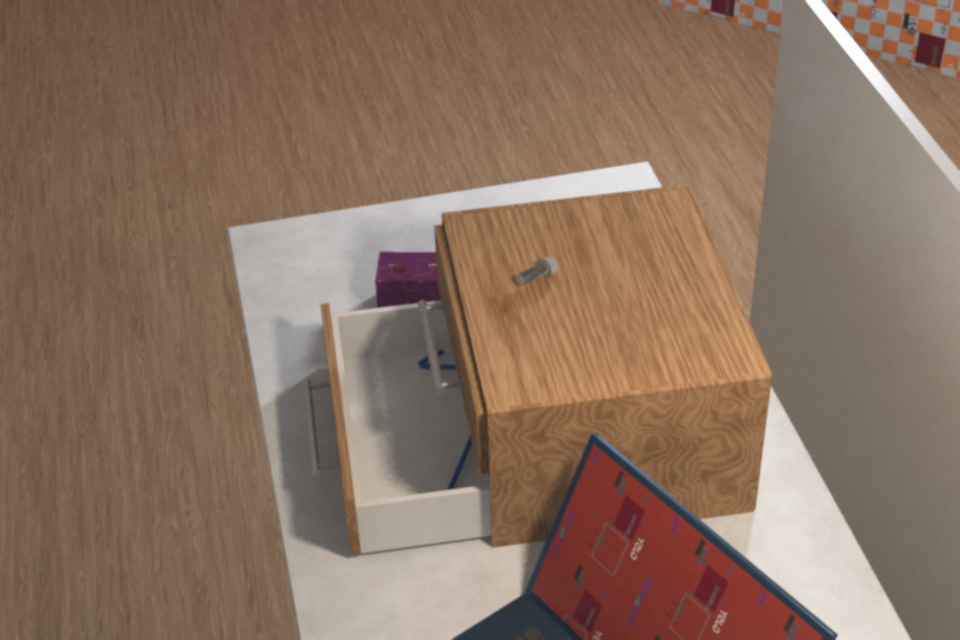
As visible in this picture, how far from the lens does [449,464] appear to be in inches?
76.99

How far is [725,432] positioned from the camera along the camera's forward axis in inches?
70.74

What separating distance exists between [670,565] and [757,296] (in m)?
1.131

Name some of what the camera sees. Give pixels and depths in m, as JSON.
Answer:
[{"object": "bolt", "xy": [539, 271], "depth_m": 1.881}]

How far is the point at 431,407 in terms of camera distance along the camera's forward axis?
203.5 cm

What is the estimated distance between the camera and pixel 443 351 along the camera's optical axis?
6.922ft

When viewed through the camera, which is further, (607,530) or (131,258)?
(131,258)

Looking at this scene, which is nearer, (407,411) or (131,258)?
(407,411)

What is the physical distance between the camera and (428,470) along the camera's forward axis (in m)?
1.949

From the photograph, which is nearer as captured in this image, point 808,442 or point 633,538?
point 633,538

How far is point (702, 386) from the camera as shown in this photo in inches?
68.64

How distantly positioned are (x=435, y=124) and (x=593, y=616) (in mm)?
2387

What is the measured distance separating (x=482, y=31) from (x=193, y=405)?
158.7cm

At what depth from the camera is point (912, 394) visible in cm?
212.9

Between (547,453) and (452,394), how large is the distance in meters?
0.306

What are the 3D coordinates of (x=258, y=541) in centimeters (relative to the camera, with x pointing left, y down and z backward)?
(41.0, 41.0, -289.5)

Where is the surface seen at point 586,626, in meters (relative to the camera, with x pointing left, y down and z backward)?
(-0.118, 0.338, -1.725)

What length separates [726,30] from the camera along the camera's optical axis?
425.9 centimetres
